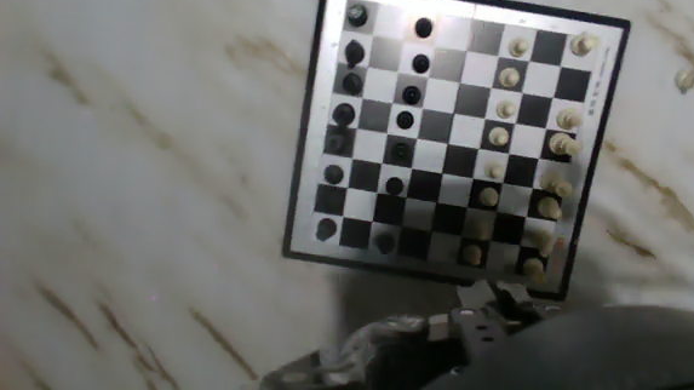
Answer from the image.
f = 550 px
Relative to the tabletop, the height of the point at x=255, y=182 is 0.0 cm.
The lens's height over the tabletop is 41.2 cm.
